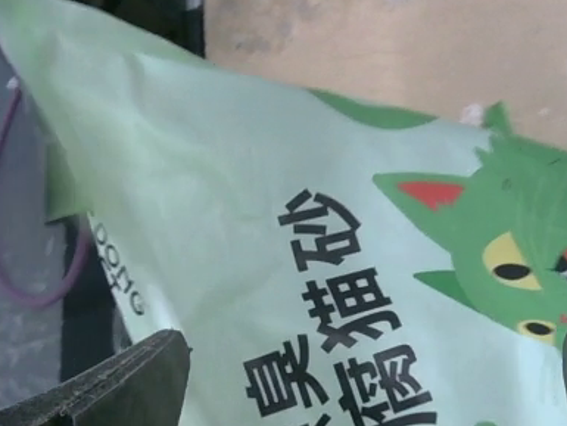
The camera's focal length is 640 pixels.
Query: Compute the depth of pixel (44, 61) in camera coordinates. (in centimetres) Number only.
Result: 22
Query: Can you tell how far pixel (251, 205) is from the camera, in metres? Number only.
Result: 0.22
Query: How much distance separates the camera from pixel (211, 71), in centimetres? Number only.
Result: 24
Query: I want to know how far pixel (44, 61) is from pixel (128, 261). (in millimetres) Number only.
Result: 71
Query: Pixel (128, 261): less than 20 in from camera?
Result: Yep.
